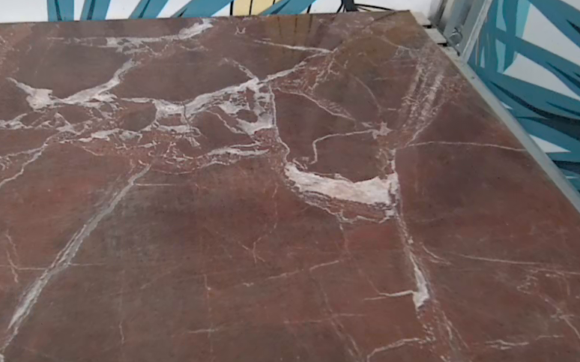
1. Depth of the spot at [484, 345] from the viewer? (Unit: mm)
It's 242 millimetres away.
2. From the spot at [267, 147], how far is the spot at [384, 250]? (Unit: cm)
approx 9.2 centimetres
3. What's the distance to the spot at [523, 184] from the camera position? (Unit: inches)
I'd say 12.8 inches.
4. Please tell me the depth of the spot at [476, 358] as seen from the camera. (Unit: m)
About 0.237 metres.
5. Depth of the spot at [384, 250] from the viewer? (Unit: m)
It's roughly 0.271 metres from the lens.
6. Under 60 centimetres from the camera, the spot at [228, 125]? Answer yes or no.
yes
